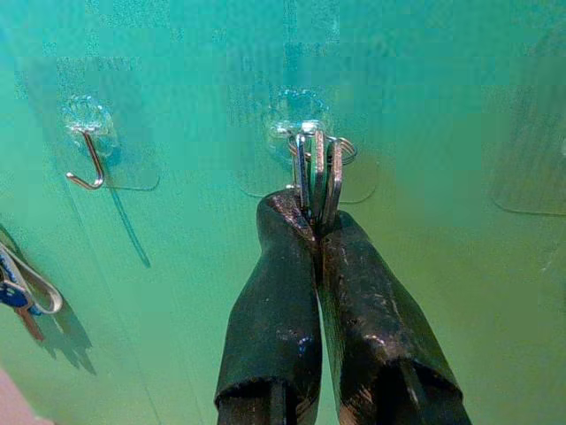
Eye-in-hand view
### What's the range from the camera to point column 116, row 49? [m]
0.131

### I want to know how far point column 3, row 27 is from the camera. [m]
0.140

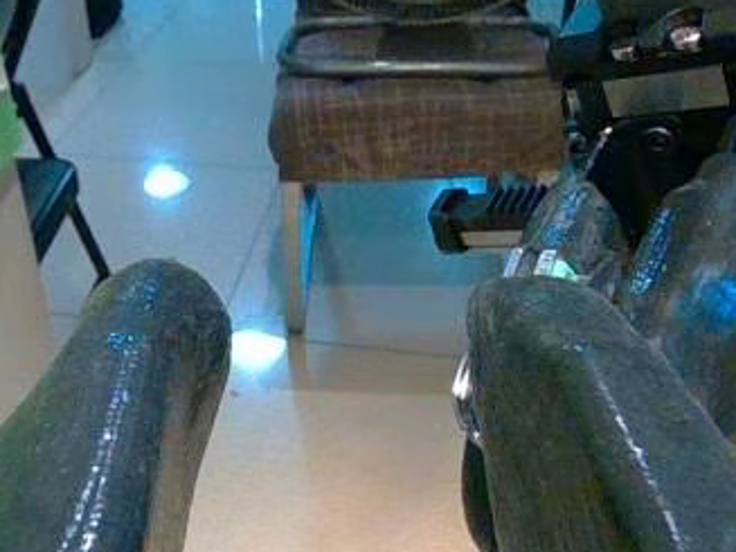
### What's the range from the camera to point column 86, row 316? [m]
0.086

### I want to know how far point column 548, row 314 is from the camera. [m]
0.088

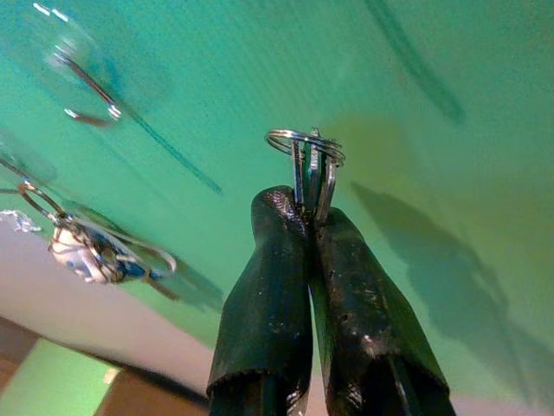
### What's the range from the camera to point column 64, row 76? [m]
0.132

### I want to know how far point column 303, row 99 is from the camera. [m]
0.109

